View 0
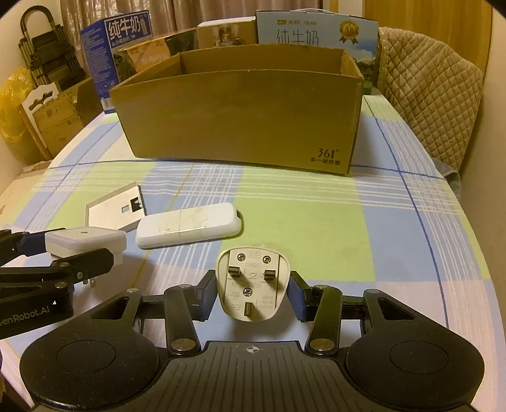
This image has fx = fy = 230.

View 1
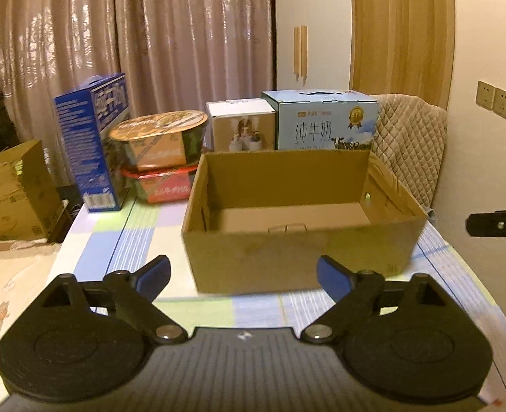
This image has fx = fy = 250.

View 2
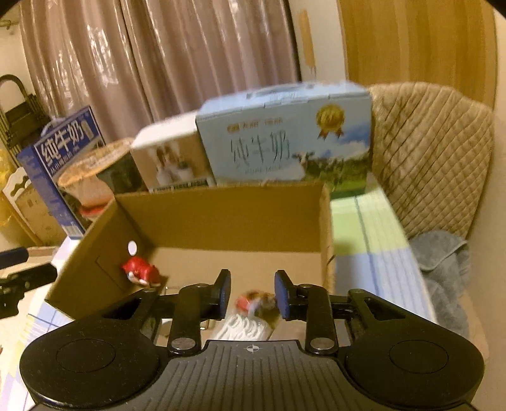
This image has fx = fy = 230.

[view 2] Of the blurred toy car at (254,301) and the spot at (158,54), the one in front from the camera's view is the blurred toy car at (254,301).
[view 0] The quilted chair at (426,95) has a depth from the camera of 48.5 cm.
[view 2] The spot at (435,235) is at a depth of 51.8 cm.
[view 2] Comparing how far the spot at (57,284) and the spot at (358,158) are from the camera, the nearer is the spot at (57,284).
